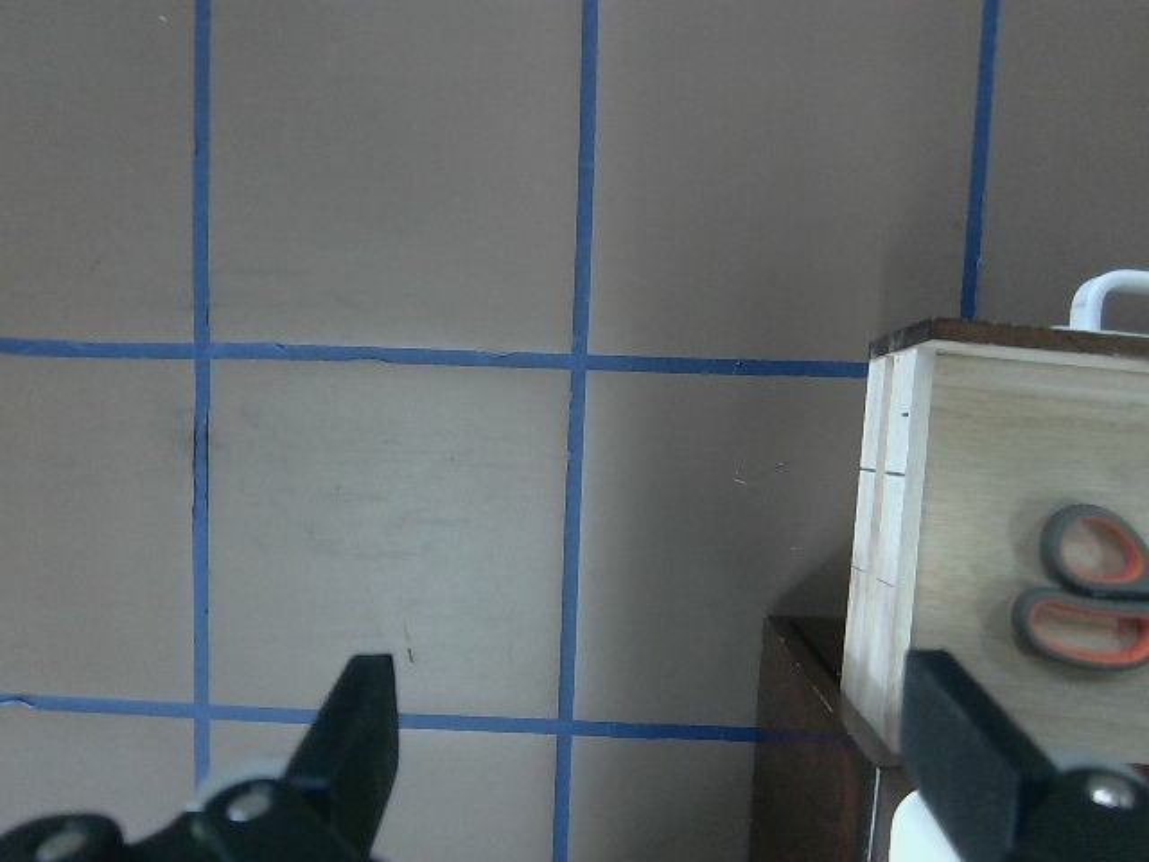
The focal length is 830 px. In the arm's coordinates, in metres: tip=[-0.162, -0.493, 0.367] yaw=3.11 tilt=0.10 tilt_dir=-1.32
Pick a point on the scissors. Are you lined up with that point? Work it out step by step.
Scissors: pixel (1090, 624)
Where the gripper would land: (615, 517)
Gap right in the picture ≈ 0.223 m
Gap up in the picture ≈ -0.037 m
Picture right, in the arm's axes = (cos(yaw), sin(yaw)) = (cos(3.11), sin(3.11)) = (-1.000, 0.032)
Picture up, in the arm's axes = (-sin(yaw), cos(yaw)) = (-0.032, -1.000)
Move = gap right × picture right + gap up × picture up = 0.223 × (-1.000, 0.032) + (-0.037) × (-0.032, -1.000) = (-0.222, 0.044) m
New position = tip + move = (-0.162, -0.493) + (-0.222, 0.044) = (-0.384, -0.449) m
Length of the move = √((-0.222)² + 0.044²) = 0.226 m
Lined up (within 0.02 m)? 0.226 ≥ 0.02, so no
